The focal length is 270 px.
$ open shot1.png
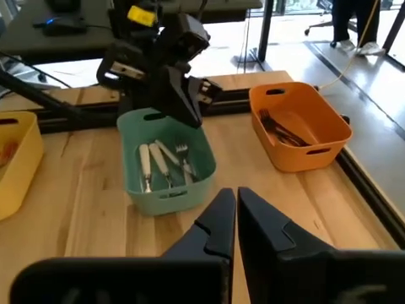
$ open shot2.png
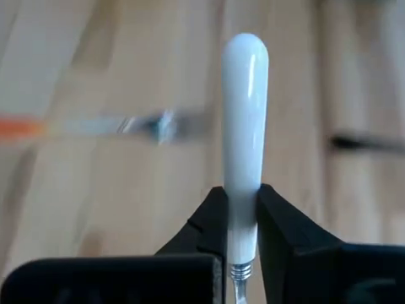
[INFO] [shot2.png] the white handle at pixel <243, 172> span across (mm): 13
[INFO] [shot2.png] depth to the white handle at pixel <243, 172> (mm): 93
